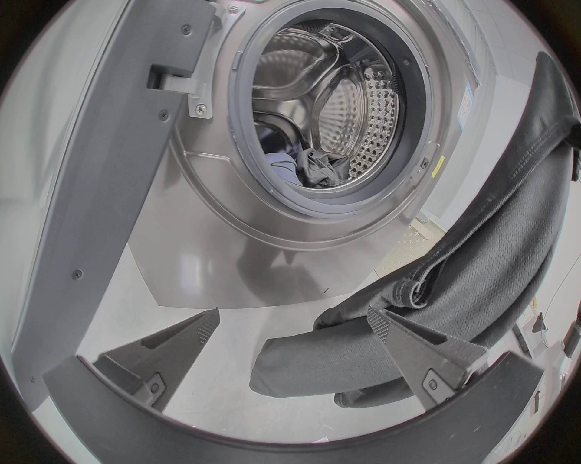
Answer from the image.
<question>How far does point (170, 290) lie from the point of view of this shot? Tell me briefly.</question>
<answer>Depth: 0.262 metres.</answer>
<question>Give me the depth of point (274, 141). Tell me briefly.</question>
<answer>Roughly 0.443 metres.</answer>
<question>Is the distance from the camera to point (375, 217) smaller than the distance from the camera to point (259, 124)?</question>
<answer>yes</answer>
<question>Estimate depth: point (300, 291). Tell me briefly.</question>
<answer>About 0.396 metres.</answer>
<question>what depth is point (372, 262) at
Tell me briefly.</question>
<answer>Approximately 0.431 metres.</answer>
